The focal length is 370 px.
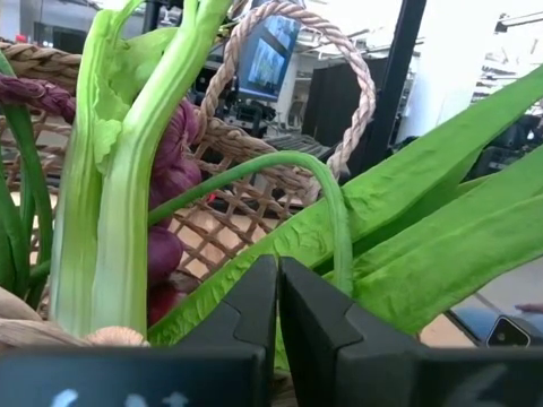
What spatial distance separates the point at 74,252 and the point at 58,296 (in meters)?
0.01

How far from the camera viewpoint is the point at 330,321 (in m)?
0.07

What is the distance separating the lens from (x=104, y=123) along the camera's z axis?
0.13 meters

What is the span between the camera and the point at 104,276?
0.11 m

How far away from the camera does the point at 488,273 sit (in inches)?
4.93

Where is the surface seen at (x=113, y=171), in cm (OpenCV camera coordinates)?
(-5.4, -1.1, 12.2)

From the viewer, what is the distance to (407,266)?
132 millimetres

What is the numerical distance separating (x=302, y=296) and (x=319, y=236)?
71 millimetres

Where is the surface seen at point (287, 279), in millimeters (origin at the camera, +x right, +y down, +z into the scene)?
(4, 18, 88)

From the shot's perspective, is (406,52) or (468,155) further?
(406,52)

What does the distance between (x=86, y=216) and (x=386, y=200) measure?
110mm

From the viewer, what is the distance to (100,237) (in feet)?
0.38

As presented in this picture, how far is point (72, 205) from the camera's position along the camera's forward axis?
0.12 metres

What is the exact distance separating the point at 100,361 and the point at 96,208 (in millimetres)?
100

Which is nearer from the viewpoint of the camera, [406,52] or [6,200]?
[6,200]

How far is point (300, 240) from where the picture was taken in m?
0.15

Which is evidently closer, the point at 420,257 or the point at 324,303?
the point at 324,303

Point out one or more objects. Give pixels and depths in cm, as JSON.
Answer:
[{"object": "leaves", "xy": [445, 215], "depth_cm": 13.9}, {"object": "white-green leek", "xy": [122, 192], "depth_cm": 11.9}]
